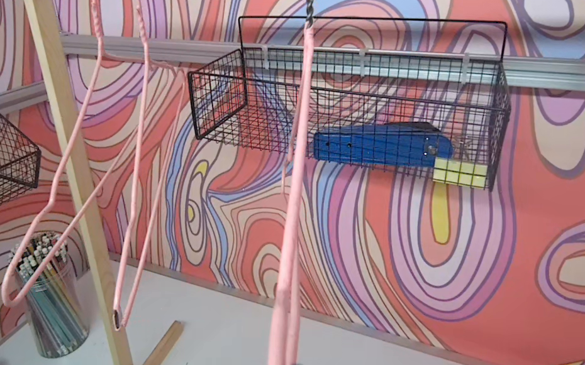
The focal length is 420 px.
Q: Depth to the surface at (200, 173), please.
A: 82.5 cm
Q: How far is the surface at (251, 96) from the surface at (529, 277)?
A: 50.9 cm
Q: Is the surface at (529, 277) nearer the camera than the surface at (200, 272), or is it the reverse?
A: the surface at (529, 277)
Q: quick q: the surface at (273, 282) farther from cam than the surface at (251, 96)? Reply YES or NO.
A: YES
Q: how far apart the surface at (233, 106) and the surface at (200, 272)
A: 37.1 cm
